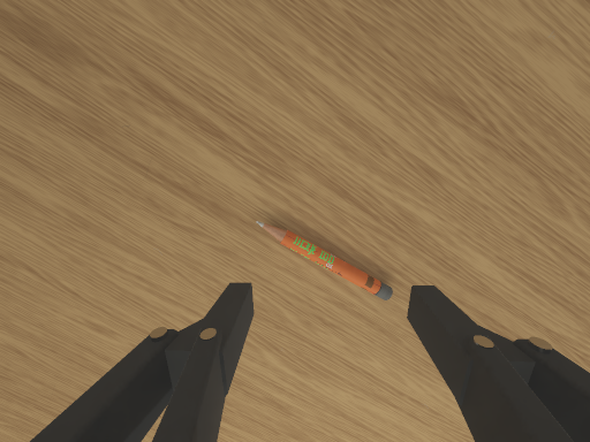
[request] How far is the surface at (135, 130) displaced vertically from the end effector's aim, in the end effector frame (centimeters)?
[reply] Offset is 7.8 cm up.
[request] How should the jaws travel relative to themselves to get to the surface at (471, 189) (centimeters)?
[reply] The fingertips need to go 12.1 cm right, 3.3 cm up and 10.6 cm forward.
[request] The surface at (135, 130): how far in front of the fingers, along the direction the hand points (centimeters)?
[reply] 11.0 cm.
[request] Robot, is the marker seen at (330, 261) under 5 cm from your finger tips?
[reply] No.
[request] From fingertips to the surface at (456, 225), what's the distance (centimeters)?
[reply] Roughly 15.8 cm.
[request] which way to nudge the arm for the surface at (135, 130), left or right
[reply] For the surface at (135, 130), it's left.
